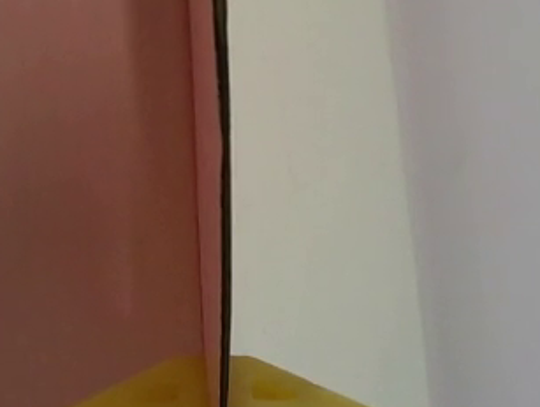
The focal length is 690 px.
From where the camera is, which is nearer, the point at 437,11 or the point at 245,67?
the point at 245,67

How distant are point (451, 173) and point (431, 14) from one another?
0.360 feet

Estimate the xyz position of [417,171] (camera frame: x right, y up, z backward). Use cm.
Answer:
(10.3, 2.3, -49.7)

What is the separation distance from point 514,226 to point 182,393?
1.429ft

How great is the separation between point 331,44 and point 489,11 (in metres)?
0.12

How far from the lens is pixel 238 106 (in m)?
0.30

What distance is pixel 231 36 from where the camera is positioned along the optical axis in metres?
0.29

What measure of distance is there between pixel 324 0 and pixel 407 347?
26.1 cm

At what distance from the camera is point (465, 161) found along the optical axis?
48.0 cm

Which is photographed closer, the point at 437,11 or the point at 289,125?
the point at 289,125

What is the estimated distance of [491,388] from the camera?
0.54m

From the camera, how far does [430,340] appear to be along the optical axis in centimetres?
54.3

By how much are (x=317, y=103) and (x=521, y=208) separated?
0.605 ft

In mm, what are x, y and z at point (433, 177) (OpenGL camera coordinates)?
(113, 20, -494)

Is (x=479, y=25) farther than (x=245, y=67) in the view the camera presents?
Yes

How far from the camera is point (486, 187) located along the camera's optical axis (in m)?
0.48

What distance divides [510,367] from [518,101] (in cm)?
19.5

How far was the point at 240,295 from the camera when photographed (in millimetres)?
304

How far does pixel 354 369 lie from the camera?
16.72 inches

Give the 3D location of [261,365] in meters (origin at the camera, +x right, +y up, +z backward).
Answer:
(-0.001, -0.020, -0.091)

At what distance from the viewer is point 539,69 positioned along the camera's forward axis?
437 mm
